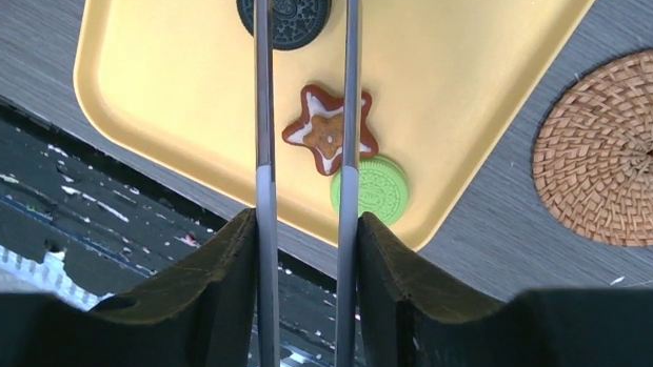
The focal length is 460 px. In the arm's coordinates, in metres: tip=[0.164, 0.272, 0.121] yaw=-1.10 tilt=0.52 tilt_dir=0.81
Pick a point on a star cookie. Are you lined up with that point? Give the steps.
Star cookie: pixel (315, 129)
Spot straight below the gripper: (342, 134)
Gap right in the picture: about -0.014 m
Gap up in the picture: about 0.001 m
Picture right, in the arm's axes = (cos(yaw), sin(yaw)) = (cos(-1.10), sin(-1.10)) = (0.454, -0.891)
Picture up, in the arm's axes = (-sin(yaw), cos(yaw)) = (0.891, 0.454)
Move = gap right * picture right + gap up * picture up = -0.014 * (0.454, -0.891) + 0.001 * (0.891, 0.454) = (-0.005, 0.013) m
Goal = tip + move = (0.164, 0.272) + (-0.005, 0.013) = (0.159, 0.285) m
Distance to move = sqrt((-0.005)^2 + 0.013^2) = 0.014 m
Lined up (within 0.02 m)? 0.014 < 0.02, so yes
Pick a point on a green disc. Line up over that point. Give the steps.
Green disc: pixel (383, 179)
Spot straight below the gripper: (342, 134)
Gap right in the picture: about 0.023 m
Gap up in the picture: about -0.027 m
Picture right, in the arm's axes = (cos(yaw), sin(yaw)) = (cos(-1.10), sin(-1.10)) = (0.454, -0.891)
Picture up, in the arm's axes = (-sin(yaw), cos(yaw)) = (0.891, 0.454)
Move = gap right * picture right + gap up * picture up = 0.023 * (0.454, -0.891) + (-0.027) * (0.891, 0.454) = (-0.014, -0.033) m
Goal = tip + move = (0.164, 0.272) + (-0.014, -0.033) = (0.150, 0.239) m
Distance to move = sqrt((-0.014)^2 + (-0.033)^2) = 0.036 m
Lined up already (within 0.02 m)? 0.036 >= 0.02, so no
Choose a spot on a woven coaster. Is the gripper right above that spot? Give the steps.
Woven coaster: pixel (650, 149)
Spot straight below the gripper: (342, 134)
Gap right in the picture: about 0.153 m
Gap up in the picture: about -0.003 m
Picture right, in the arm's axes = (cos(yaw), sin(yaw)) = (cos(-1.10), sin(-1.10)) = (0.454, -0.891)
Picture up, in the arm's axes = (-sin(yaw), cos(yaw)) = (0.891, 0.454)
Move = gap right * picture right + gap up * picture up = 0.153 * (0.454, -0.891) + (-0.003) * (0.891, 0.454) = (0.067, -0.138) m
Goal = tip + move = (0.164, 0.272) + (0.067, -0.138) = (0.231, 0.134) m
Distance to move = sqrt(0.067^2 + (-0.138)^2) = 0.153 m
Lined up (within 0.02 m)? 0.153 >= 0.02, so no
